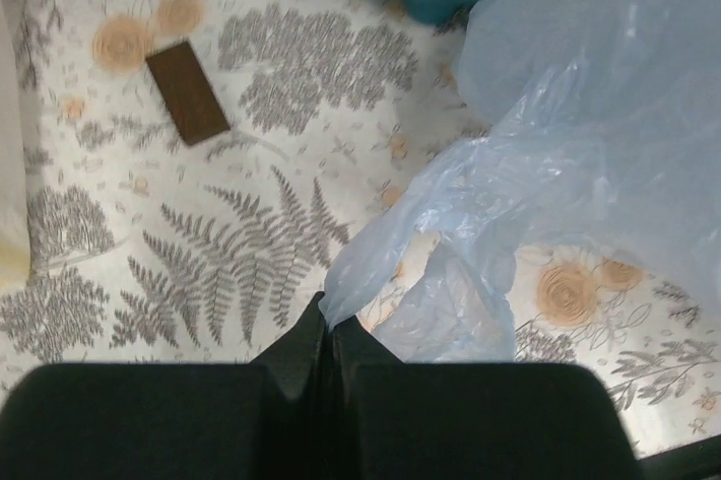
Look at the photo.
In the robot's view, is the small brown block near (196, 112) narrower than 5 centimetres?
yes
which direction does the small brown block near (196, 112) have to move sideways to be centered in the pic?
right
